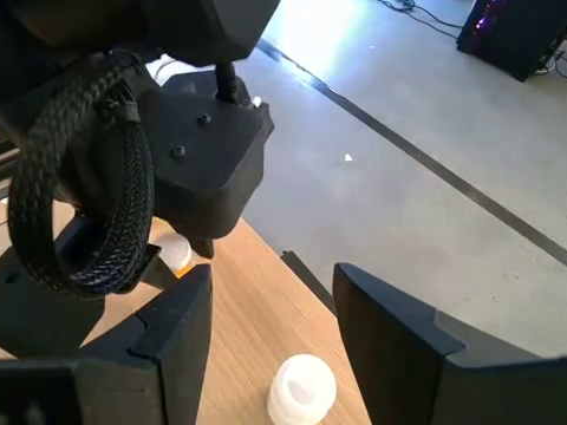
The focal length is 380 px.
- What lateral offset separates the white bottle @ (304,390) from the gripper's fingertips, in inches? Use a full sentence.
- Relative to the jaws, the side-to-side position of the white bottle @ (304,390) is 0.8 in to the right.
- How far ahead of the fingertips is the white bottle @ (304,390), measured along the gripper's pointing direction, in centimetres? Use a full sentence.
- Looking down the gripper's axis, the fingertips are behind the white bottle @ (304,390) by 5.5 cm.
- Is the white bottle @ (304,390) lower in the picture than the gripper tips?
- Yes.
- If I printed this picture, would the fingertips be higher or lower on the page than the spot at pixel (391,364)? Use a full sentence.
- In the picture, the fingertips appear higher than the spot at pixel (391,364).
